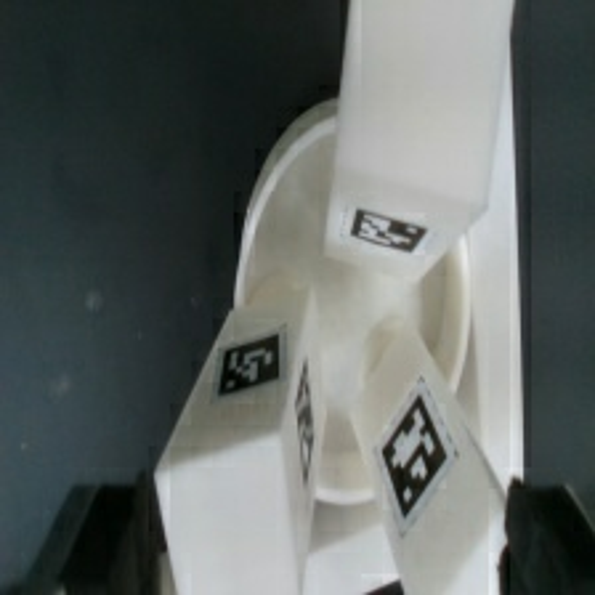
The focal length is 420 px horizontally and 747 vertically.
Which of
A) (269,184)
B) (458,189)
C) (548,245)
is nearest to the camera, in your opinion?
(458,189)

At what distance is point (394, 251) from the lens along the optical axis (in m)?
0.140

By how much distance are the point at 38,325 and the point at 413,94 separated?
0.616 feet

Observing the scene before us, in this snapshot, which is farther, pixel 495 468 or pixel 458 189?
pixel 495 468

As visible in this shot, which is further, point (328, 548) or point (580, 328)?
point (580, 328)

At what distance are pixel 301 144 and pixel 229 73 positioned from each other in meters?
0.045

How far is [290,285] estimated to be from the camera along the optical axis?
19.3cm

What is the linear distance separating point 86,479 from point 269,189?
0.444ft

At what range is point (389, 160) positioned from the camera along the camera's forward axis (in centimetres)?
9.7

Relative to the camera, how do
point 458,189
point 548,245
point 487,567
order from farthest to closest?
1. point 548,245
2. point 487,567
3. point 458,189

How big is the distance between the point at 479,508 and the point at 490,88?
77 mm

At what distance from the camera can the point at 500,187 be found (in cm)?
17.5

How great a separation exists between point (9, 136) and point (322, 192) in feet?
0.458

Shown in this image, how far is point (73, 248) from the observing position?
19.6 centimetres

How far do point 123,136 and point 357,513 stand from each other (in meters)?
0.146

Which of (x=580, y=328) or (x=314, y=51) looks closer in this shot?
(x=314, y=51)

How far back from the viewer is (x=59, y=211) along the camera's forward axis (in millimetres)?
193

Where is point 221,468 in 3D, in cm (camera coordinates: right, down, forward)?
(-2.3, 2.8, 11.9)

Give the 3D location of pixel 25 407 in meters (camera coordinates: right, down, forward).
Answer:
(-0.137, 0.032, 0.209)

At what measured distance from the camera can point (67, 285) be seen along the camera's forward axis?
0.199 meters

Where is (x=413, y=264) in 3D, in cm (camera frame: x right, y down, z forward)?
(3.9, -0.6, 14.7)

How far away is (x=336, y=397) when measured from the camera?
0.210 m

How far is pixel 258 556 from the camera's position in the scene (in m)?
0.125
